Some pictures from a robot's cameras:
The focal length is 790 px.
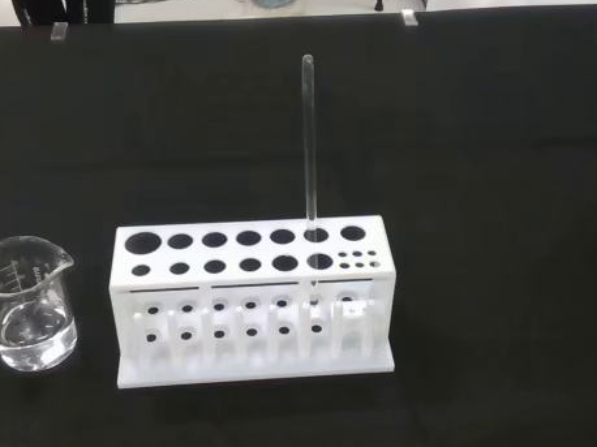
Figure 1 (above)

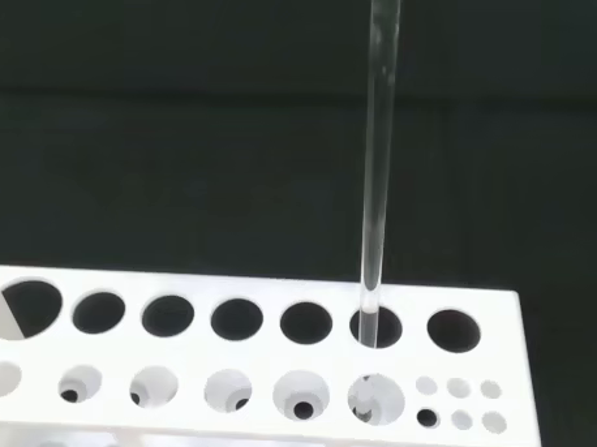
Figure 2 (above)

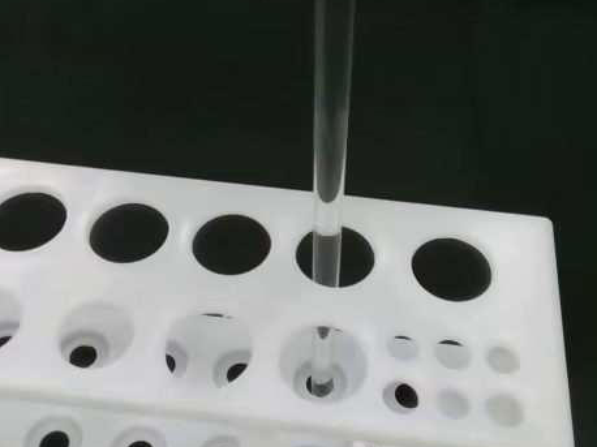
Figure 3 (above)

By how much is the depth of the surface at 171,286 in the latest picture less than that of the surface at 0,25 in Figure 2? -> 0.376 m
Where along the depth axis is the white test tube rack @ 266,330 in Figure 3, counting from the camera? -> 0.201 m
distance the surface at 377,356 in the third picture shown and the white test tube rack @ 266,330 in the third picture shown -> 0.028 m
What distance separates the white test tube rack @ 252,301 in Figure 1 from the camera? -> 0.658 m
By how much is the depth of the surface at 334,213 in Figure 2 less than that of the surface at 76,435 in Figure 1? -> 0.149 m
